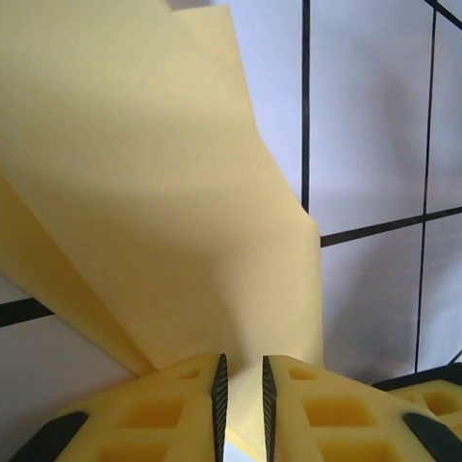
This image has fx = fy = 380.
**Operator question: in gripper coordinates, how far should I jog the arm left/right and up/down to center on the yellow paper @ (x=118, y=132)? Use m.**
left by 0.026 metres, then up by 0.057 metres

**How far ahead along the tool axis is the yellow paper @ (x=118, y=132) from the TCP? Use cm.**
0.8 centimetres

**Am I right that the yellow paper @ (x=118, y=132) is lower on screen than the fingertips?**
no

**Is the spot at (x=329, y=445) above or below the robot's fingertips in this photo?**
below

